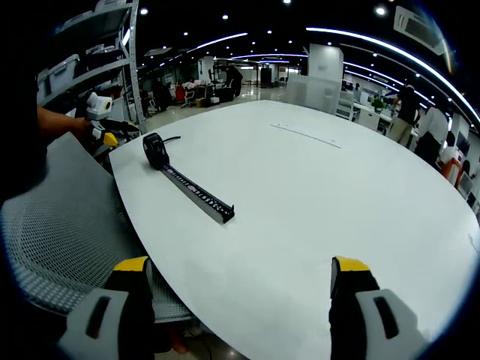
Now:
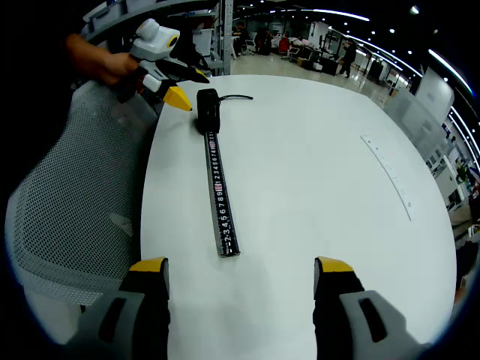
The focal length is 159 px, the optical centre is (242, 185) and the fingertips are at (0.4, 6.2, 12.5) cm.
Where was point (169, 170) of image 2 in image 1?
[145, 199]
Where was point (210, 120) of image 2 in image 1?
[161, 157]
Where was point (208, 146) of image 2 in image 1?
[168, 173]
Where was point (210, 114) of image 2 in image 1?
[160, 151]
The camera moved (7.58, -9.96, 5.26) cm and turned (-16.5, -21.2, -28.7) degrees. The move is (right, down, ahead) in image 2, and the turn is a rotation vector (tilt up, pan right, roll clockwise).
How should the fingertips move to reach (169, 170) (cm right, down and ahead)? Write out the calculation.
In image 1: (145, 199)
Lens distortion: too large to triangulate
Estimated depth: about 26.5 cm
Right of the camera: about -13.2 cm
Down from the camera: about -2.7 cm
Offset = (right, down, depth) - fingertips = (-13.2, -2.7, 26.5) - (0.4, 6.2, 12.5) = (-13.6, -8.9, 14.0) cm
Between the fingers? no
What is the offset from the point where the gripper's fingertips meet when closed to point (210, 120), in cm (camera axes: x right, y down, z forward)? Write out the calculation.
In image 1: (161, 157)
Lens distortion: too large to triangulate
Estimated depth: about 29.4 cm
Right of the camera: about -6.5 cm
Down from the camera: about -13.0 cm
Offset = (right, down, depth) - fingertips = (-6.5, -13.0, 29.4) - (0.4, 6.2, 12.5) = (-6.9, -19.2, 16.9) cm
Between the fingers? no
